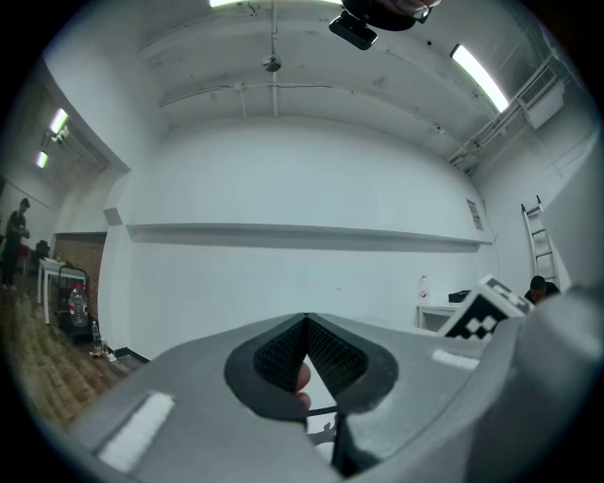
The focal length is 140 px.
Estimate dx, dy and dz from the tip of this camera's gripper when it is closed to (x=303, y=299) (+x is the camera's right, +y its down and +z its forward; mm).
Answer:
(-10, 404, 958)

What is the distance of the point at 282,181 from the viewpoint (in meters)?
1.164

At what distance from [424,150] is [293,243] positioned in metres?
2.498

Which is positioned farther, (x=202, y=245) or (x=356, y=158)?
(x=356, y=158)

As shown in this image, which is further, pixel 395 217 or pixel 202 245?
pixel 395 217

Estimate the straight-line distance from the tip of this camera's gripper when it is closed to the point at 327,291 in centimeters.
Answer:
106.8

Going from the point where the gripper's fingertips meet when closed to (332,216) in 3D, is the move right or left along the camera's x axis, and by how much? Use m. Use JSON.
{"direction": "right", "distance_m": 0.226}

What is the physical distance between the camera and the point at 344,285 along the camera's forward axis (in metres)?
1.128

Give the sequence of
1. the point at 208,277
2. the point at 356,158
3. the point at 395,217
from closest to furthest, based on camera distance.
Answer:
the point at 208,277
the point at 395,217
the point at 356,158

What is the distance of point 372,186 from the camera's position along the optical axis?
1260mm

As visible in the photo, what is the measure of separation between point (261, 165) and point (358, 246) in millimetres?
1148

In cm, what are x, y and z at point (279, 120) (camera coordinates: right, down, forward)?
(-28.7, -146.4, 140.0)

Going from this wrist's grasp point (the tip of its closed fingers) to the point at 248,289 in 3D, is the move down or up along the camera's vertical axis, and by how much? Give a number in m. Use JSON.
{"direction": "down", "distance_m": 0.322}

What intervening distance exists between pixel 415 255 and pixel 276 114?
227.9cm

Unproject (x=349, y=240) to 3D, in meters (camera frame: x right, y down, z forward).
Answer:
(0.412, -0.011, 1.237)

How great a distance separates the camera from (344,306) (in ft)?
3.551

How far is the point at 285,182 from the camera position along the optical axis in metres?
1.164

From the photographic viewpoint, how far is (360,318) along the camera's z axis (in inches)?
41.36

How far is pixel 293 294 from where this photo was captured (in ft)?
3.505

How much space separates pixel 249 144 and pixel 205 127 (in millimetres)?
806

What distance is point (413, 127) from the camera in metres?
1.379

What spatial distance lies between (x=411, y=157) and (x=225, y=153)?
2331 millimetres

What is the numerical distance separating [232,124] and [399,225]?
2.160 meters

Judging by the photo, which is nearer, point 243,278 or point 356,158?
point 243,278

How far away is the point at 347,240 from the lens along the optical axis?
123.5cm

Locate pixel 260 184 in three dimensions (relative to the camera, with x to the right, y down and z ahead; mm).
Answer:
(-363, -485, 1136)

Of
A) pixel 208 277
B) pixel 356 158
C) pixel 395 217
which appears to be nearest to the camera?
pixel 208 277
